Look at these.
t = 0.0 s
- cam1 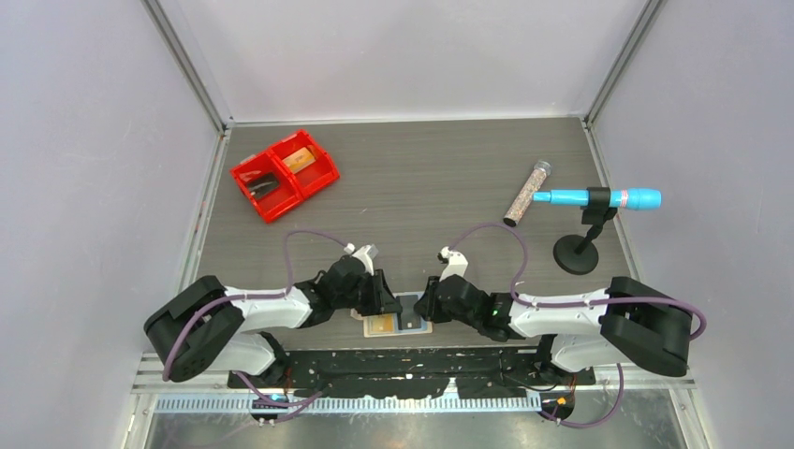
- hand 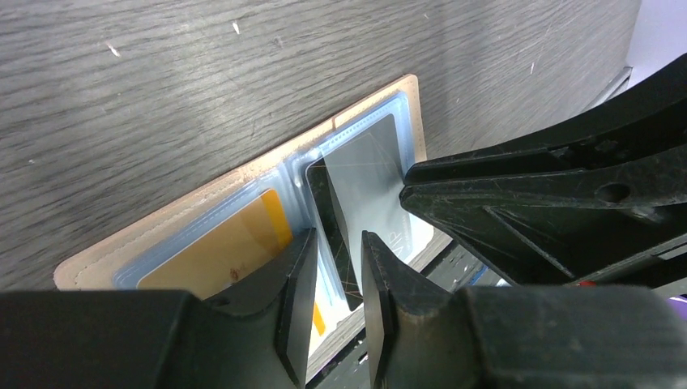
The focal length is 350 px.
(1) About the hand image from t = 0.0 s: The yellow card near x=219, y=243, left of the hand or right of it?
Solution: left
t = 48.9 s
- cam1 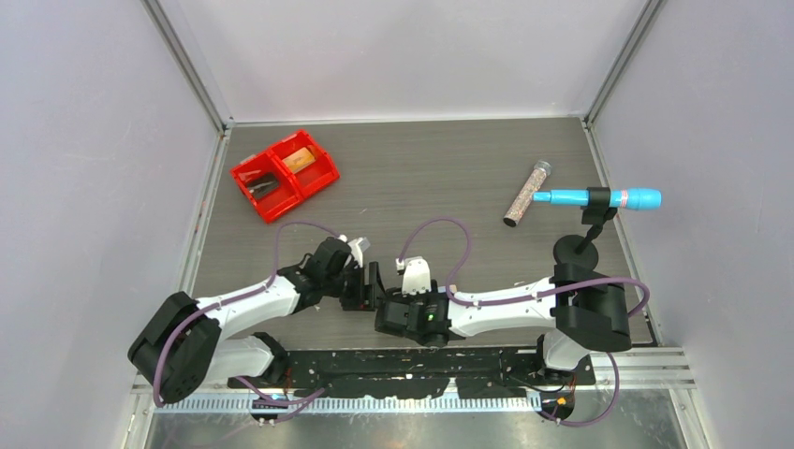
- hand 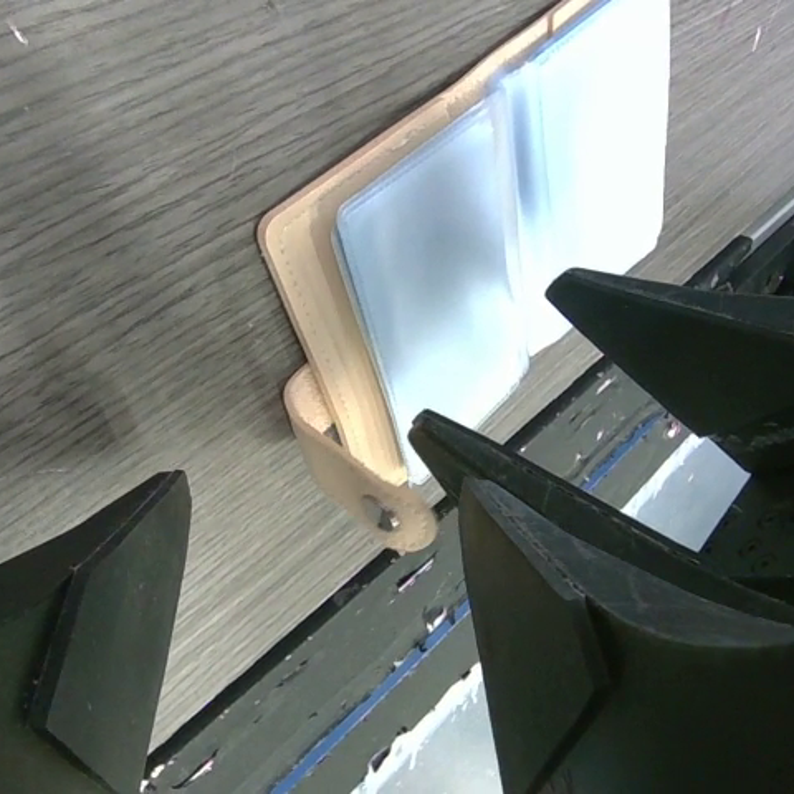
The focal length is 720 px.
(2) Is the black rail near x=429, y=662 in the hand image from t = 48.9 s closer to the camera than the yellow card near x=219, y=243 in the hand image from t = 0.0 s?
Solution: no
